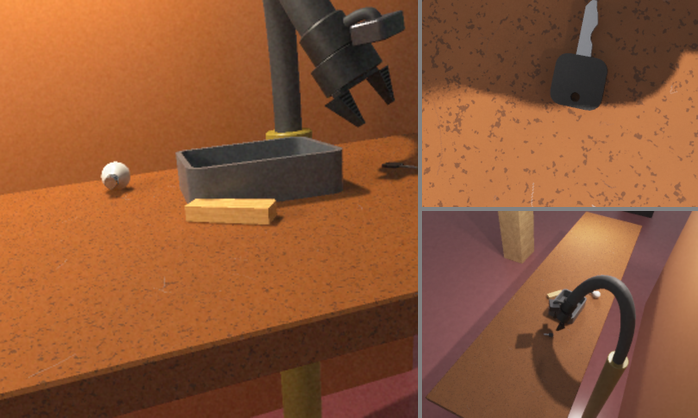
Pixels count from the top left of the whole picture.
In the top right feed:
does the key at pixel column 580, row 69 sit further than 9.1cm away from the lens yes
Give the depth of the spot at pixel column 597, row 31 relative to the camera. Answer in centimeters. approx. 15.6cm
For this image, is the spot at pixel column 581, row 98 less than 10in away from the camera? yes
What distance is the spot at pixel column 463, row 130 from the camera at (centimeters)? approx. 17.0cm
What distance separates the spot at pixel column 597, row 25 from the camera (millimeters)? approx. 156mm
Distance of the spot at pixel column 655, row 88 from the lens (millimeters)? approx. 151mm
